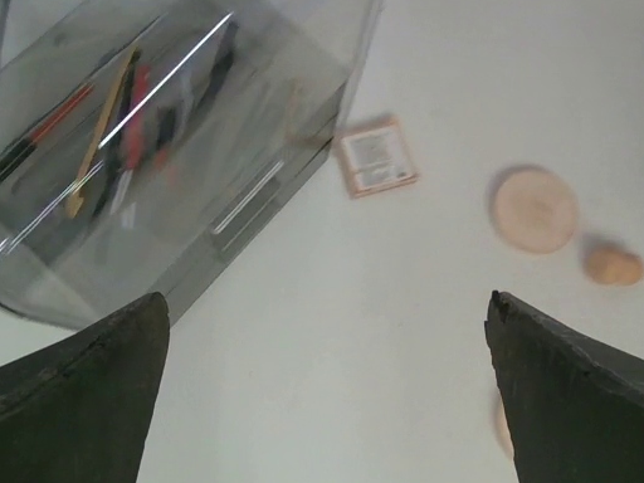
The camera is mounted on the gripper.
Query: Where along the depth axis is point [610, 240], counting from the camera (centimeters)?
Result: Point [610, 240] sits about 55.9 cm away.
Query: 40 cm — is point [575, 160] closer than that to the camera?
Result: No
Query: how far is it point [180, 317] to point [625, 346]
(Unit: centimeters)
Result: They're about 43.7 cm apart.
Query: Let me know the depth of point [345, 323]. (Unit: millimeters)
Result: 514 mm from the camera.
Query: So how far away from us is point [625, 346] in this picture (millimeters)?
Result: 533 mm.
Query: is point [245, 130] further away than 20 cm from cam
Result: Yes
